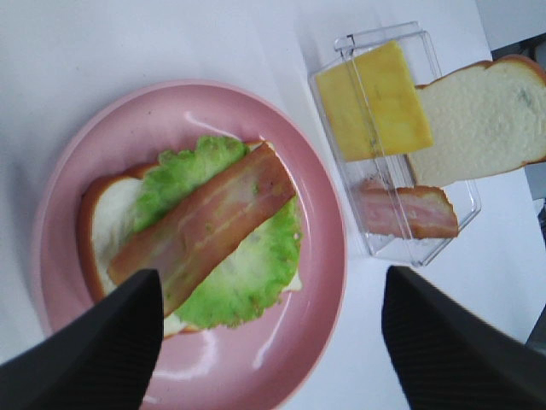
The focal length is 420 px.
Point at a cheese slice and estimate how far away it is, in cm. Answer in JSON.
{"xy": [403, 125], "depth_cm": 30.7}
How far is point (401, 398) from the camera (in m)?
0.388
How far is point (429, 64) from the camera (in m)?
0.404
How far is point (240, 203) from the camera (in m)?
0.250
